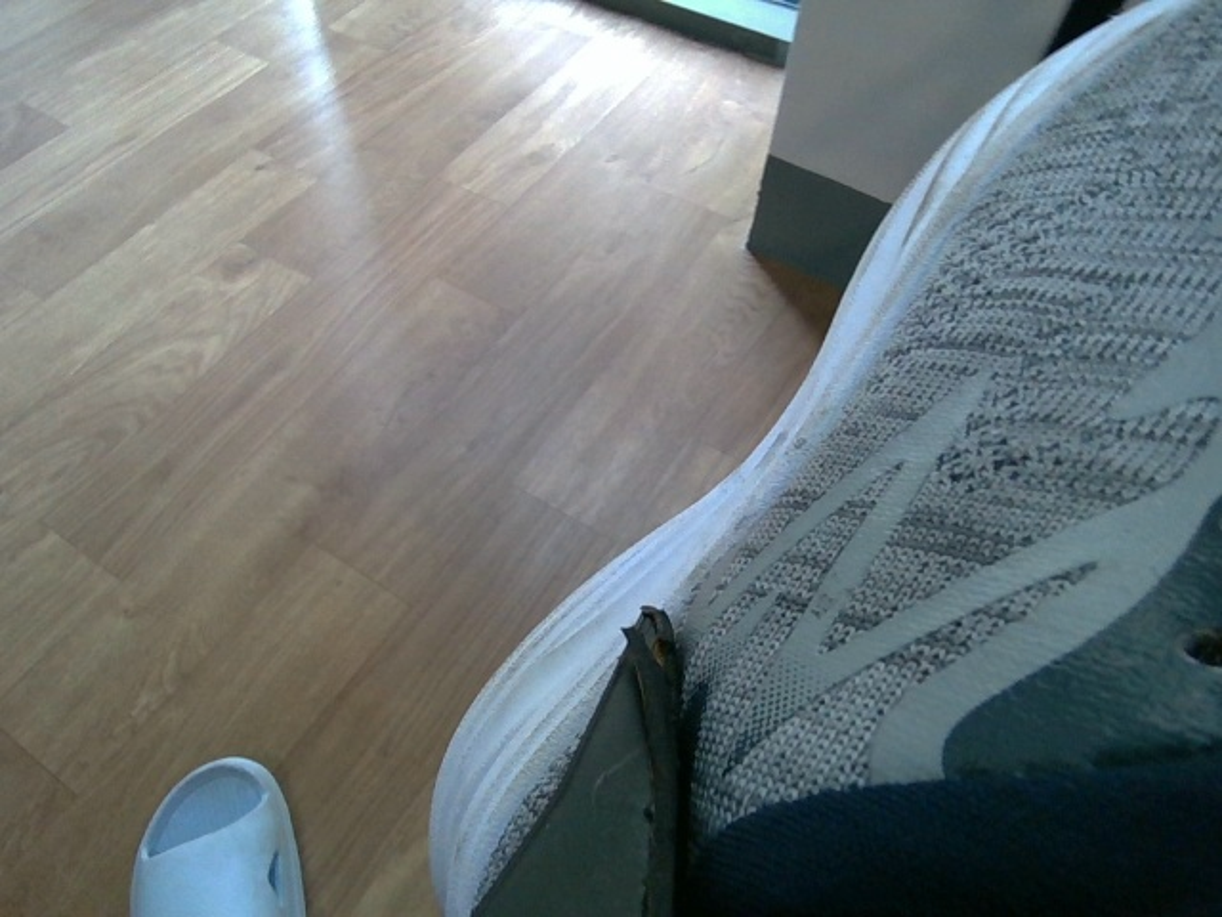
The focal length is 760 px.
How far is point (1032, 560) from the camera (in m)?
0.070
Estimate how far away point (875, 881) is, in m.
0.058
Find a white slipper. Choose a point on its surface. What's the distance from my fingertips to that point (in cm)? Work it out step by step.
Where the fingertips would meet: pixel (676, 630), depth ≈ 10.2 cm
White slipper: pixel (209, 841), depth ≈ 46.7 cm
Ahead = object depth − fingertip depth = 46.7 − 10.2 = 36.5 cm
Right of the fingertips ≈ -25.7 cm
Down from the fingertips ≈ 20.8 cm
Straight-line distance = √(ahead² + right² + down²) = √(36.5² + (-25.7)² + 20.8²) = 49.2 cm
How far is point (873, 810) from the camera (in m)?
0.060
